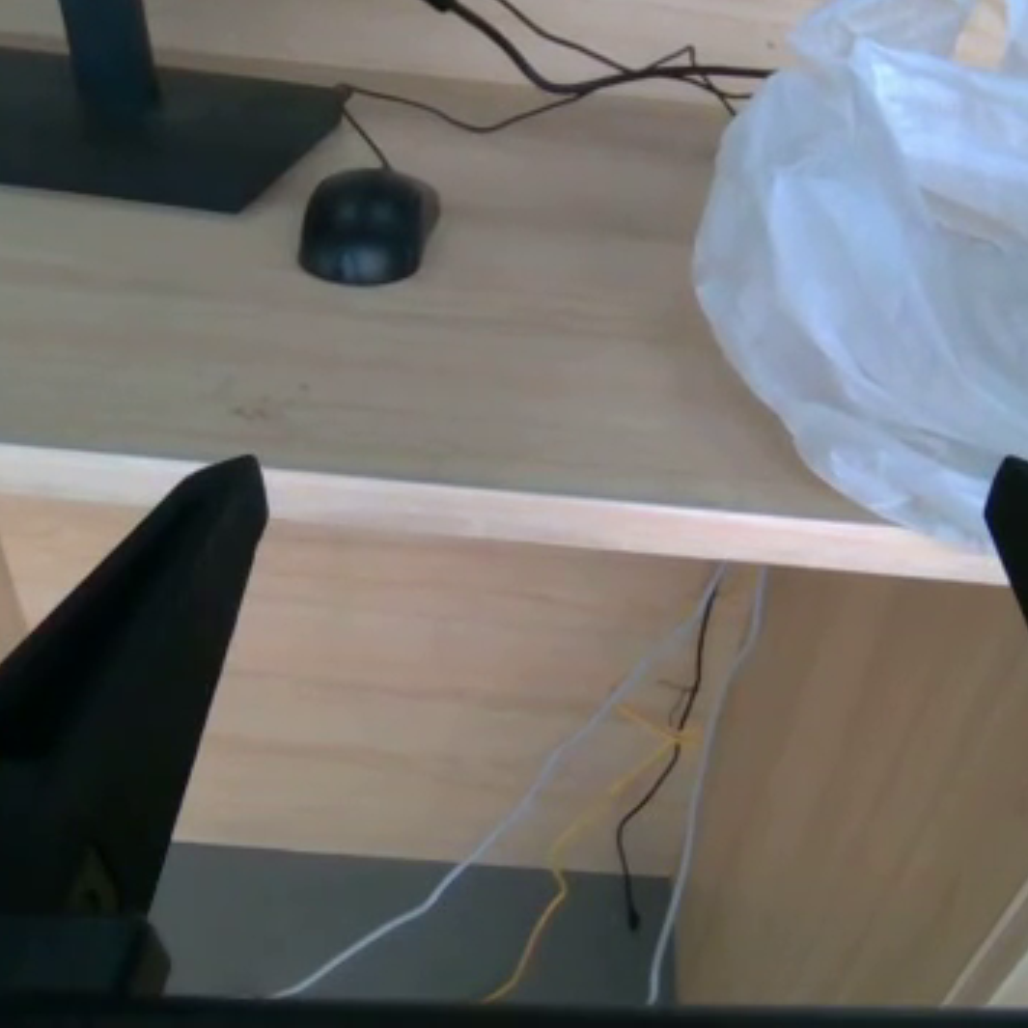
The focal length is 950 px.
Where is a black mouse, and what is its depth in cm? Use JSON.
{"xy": [375, 207], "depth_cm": 40.1}
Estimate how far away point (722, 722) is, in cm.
100.2
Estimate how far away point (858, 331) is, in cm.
28.8
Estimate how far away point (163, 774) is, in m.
0.098
